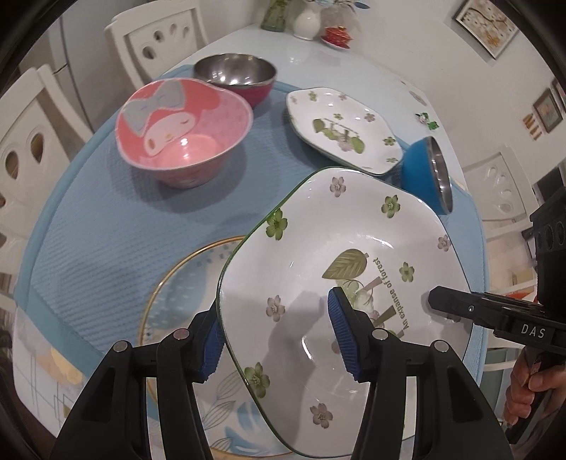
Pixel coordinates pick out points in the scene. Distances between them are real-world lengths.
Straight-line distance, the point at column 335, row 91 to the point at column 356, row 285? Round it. 33 centimetres
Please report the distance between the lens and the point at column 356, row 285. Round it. 15 centimetres
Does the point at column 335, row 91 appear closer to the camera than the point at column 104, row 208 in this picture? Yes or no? No
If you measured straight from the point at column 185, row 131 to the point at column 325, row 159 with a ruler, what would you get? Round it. 20 centimetres
